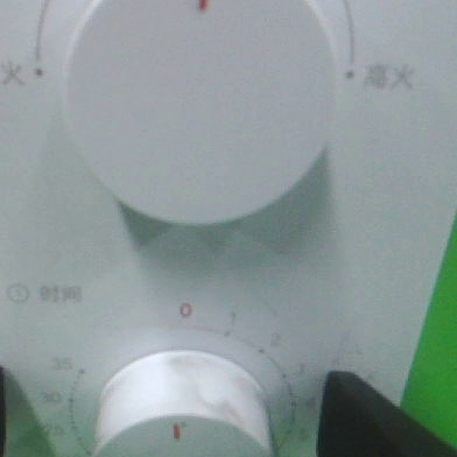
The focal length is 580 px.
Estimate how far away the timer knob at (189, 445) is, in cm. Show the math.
True span ≈ 3.4 cm
Endpoints: (95, 445), (273, 445)
Apparent span = 273 - 95 = 178 px
Distance from the camera = focal length · true span / apparent span = 580 · 3.4 / 178 = 11.1 cm
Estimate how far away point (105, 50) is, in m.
0.073
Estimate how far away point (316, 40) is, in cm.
7.3
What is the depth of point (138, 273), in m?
0.109
